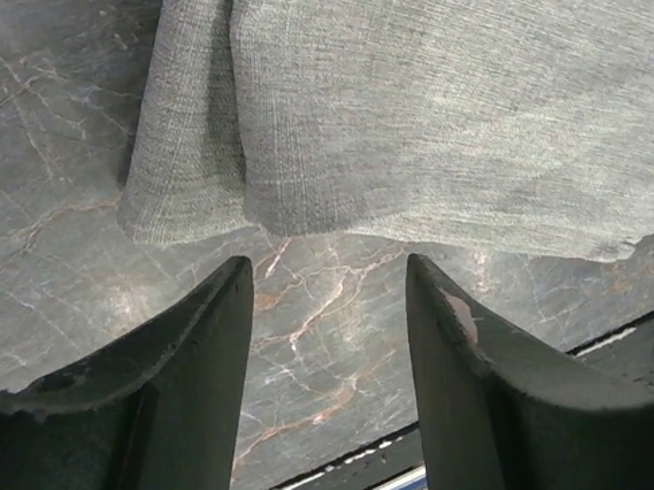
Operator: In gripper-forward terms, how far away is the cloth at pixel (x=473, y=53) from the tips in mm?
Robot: 74
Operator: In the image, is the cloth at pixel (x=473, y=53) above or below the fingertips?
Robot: above
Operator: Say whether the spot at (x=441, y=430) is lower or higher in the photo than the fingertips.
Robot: lower
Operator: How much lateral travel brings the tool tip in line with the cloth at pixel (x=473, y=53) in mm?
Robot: 47 right
